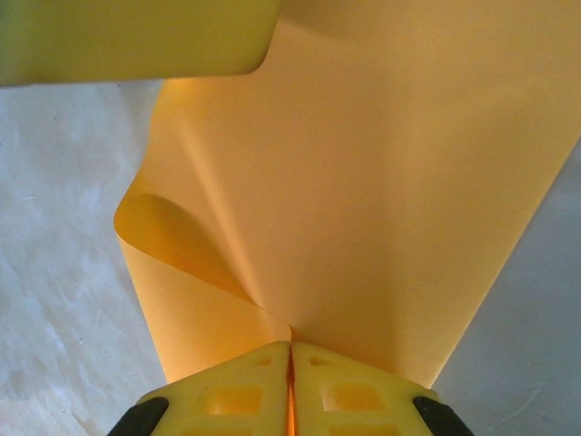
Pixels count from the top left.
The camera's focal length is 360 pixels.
Pixel (121,238) vs pixel (318,392): how much deeper into the scene is the first? Tell me briefly. 0.056 m farther.
Is the camera closer to pixel (517,387) than to pixel (251,101)? yes
Along the viewing direction, how far away is pixel (532,66)? Answer in a sentence. Pixel (532,66) sits about 0.063 m away.
Find the distance between pixel (121,238) and pixel (318,392). Answer in a sentence. They're about 0.087 m apart.
For this photo, is pixel (415,52) or pixel (250,222) closer to the camera? Tell me briefly. Pixel (415,52), by the look of it.
